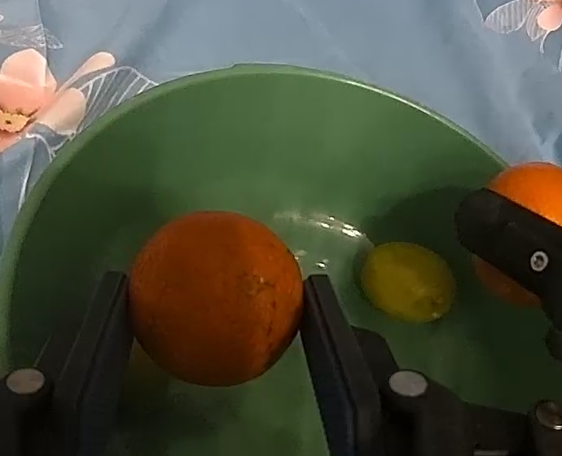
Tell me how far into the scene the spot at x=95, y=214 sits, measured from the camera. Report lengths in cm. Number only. 16
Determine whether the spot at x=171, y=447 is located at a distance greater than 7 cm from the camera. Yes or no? yes
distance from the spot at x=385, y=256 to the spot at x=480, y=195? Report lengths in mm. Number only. 83
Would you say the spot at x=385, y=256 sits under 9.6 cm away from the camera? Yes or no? no
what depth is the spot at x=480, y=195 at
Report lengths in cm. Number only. 14
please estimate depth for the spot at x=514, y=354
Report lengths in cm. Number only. 20
